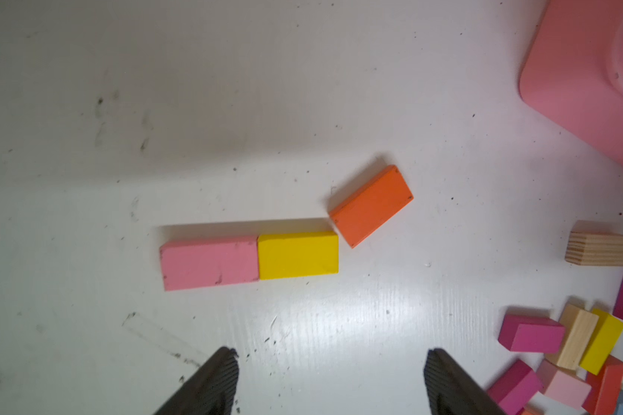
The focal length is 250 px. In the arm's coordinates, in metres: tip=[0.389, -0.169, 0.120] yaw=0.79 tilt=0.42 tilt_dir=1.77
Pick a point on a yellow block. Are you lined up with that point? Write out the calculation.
Yellow block: at (302, 254)
Going straight down, the gripper lands at: (302, 277)
Error right in the picture ≈ 0.000 m
Error up in the picture ≈ 0.016 m
Picture right, in the arm's axes = (cos(yaw), sin(yaw)) = (cos(0.79), sin(0.79)) = (0.704, 0.710)
Picture up, in the arm's axes = (-sin(yaw), cos(yaw)) = (-0.710, 0.704)
Move = error right · picture right + error up · picture up = 0.000 · (0.704, 0.710) + 0.016 · (-0.710, 0.704) = (-0.011, 0.011) m
New position = tip + move = (0.389, -0.169) + (-0.011, 0.011) = (0.378, -0.158) m
Distance to move = √((-0.011)² + 0.011²) = 0.016 m
Lined up (within 0.02 m)? 0.016 < 0.02, so yes
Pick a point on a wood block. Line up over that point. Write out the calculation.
Wood block: at (375, 203)
Going straight down, the gripper lands at: (302, 277)
Error right in the picture ≈ 0.054 m
Error up in the picture ≈ 0.049 m
Picture right, in the arm's axes = (cos(yaw), sin(yaw)) = (cos(0.79), sin(0.79)) = (0.704, 0.710)
Picture up, in the arm's axes = (-sin(yaw), cos(yaw)) = (-0.710, 0.704)
Move = error right · picture right + error up · picture up = 0.054 · (0.704, 0.710) + 0.049 · (-0.710, 0.704) = (0.003, 0.073) m
New position = tip + move = (0.389, -0.169) + (0.003, 0.073) = (0.392, -0.096) m
Distance to move = √(0.003² + 0.073²) = 0.073 m
Lined up before the move (within 0.02 m)? 0.073 ≥ 0.02, so no
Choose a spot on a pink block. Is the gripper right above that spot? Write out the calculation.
Pink block: at (198, 264)
Going straight down, the gripper lands at: (302, 277)
Error right in the picture ≈ -0.069 m
Error up in the picture ≈ 0.014 m
Picture right, in the arm's axes = (cos(yaw), sin(yaw)) = (cos(0.79), sin(0.79)) = (0.704, 0.710)
Picture up, in the arm's axes = (-sin(yaw), cos(yaw)) = (-0.710, 0.704)
Move = error right · picture right + error up · picture up = -0.069 · (0.704, 0.710) + 0.014 · (-0.710, 0.704) = (-0.059, -0.039) m
New position = tip + move = (0.389, -0.169) + (-0.059, -0.039) = (0.330, -0.208) m
Distance to move = √((-0.059)² + (-0.039)²) = 0.071 m
Lined up (within 0.02 m)? 0.071 ≥ 0.02, so no
